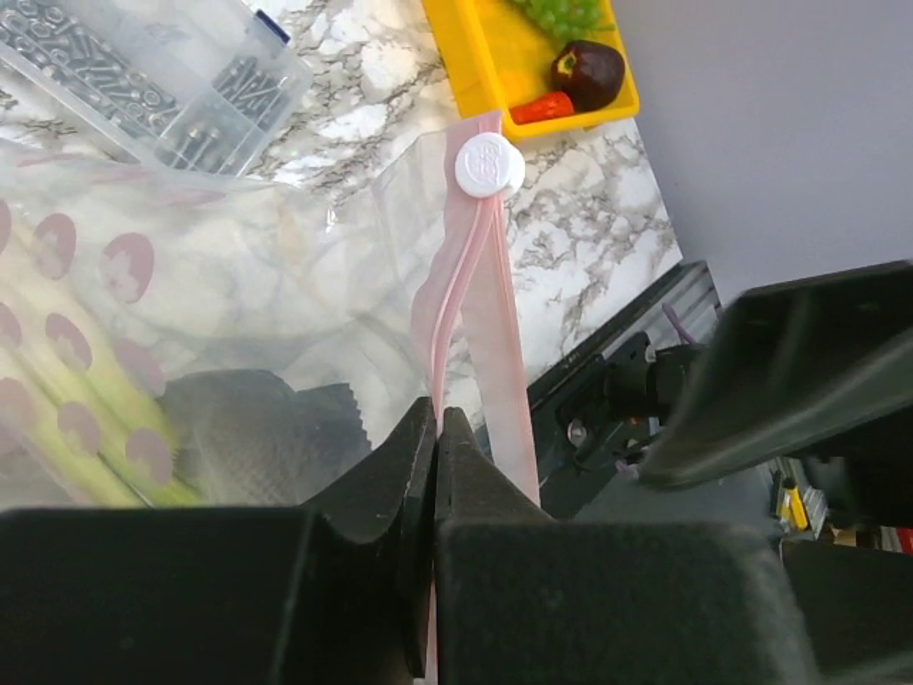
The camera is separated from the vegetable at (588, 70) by 595 mm.
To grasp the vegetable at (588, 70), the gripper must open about 77 mm.
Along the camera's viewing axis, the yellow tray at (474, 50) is 496 mm out.
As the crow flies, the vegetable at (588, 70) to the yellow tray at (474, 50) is 162 mm.
